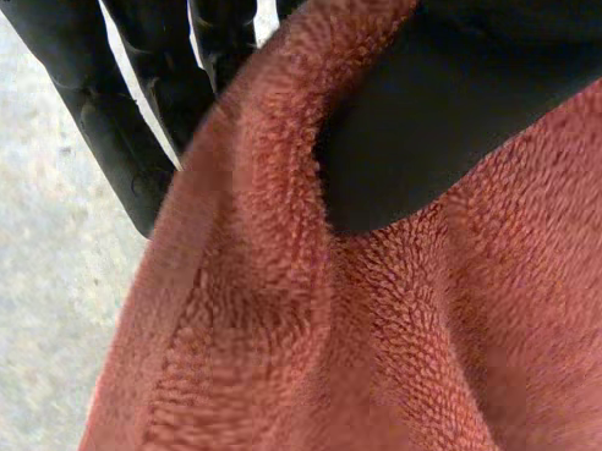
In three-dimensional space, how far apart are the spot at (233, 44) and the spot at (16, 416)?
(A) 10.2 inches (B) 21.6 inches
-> (B) 21.6 inches
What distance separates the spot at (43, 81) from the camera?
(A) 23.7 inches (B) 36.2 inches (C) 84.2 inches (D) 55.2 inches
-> (A) 23.7 inches
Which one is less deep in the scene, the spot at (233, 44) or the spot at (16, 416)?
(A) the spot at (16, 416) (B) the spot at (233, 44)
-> (B) the spot at (233, 44)
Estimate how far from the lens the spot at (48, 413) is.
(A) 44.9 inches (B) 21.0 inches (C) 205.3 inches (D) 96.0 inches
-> (B) 21.0 inches
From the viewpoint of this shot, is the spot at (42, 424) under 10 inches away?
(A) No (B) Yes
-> (A) No
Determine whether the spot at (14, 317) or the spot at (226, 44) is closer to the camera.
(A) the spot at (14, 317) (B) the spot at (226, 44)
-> (B) the spot at (226, 44)
